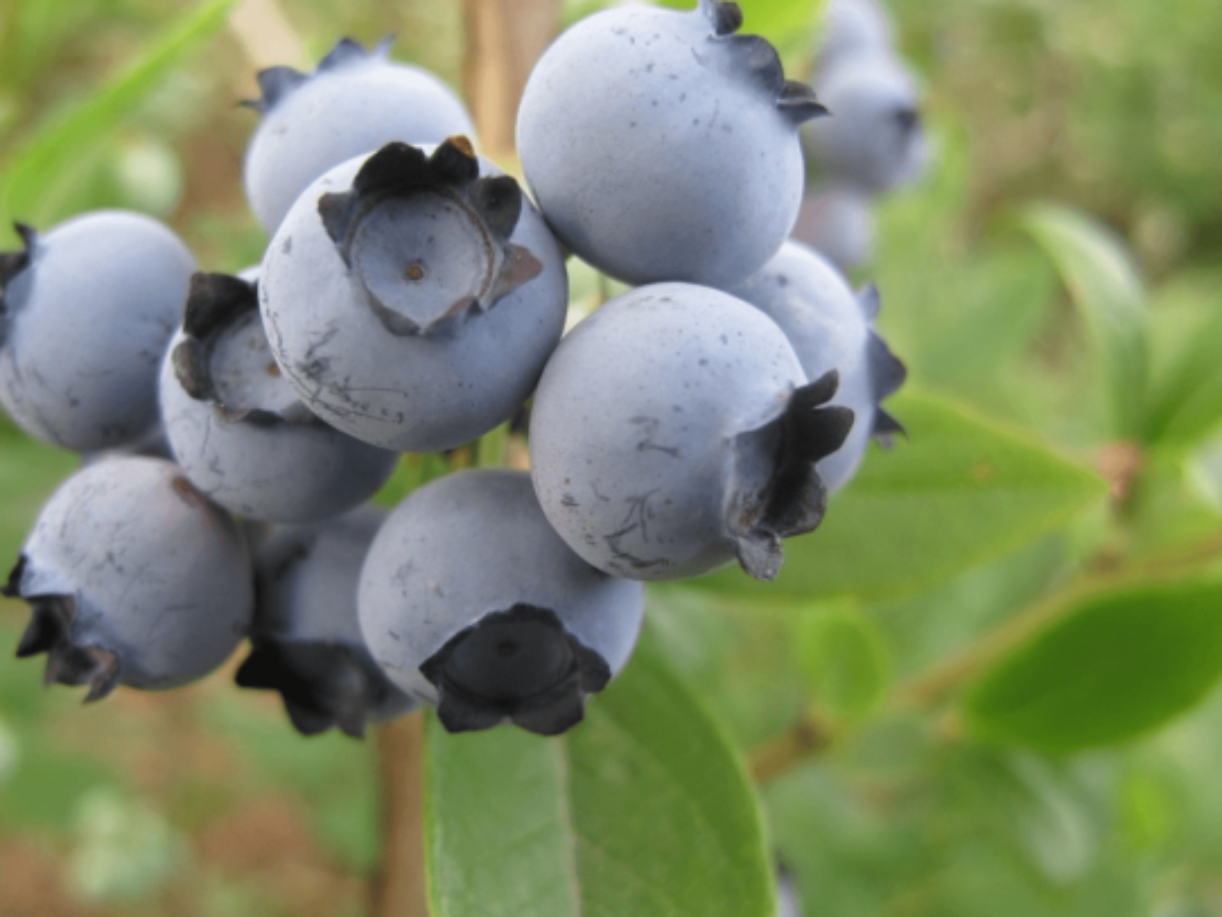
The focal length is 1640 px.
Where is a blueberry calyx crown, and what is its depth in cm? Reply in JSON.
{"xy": [430, 236], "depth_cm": 8.0}
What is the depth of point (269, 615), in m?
0.099
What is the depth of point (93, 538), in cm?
9.4
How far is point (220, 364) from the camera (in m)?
0.088
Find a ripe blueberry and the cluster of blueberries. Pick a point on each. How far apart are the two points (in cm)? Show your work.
Ripe blueberry: at (681, 437), depth: about 7.9 cm
Cluster of blueberries: at (439, 367), depth: about 8.0 cm
Gap across the image: about 1.2 cm
Depth gap = 8.0 - 7.9 = 0.1 cm
Total distance = sqrt(gap across the image^2 + depth gap^2) = sqrt(1.2^2 + 0.1^2) = 1.2 cm
